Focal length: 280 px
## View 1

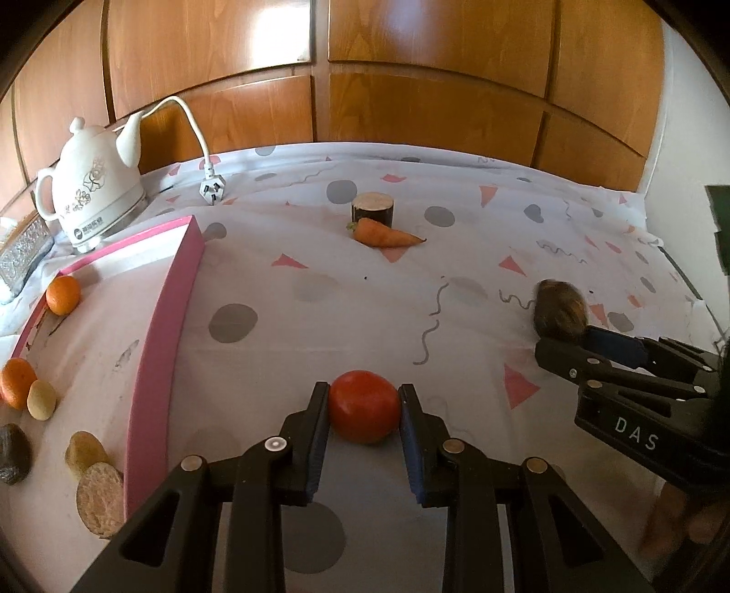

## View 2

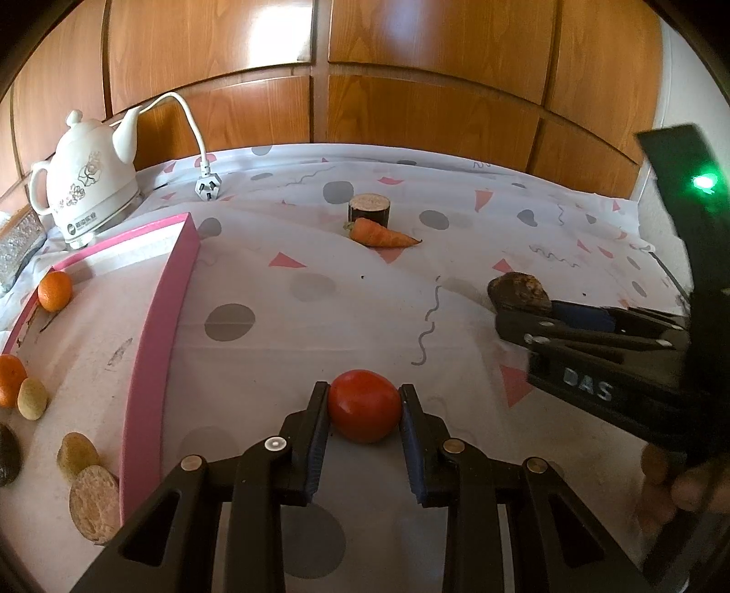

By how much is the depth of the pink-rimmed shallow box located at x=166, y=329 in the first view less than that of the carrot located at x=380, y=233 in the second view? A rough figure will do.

4 inches.

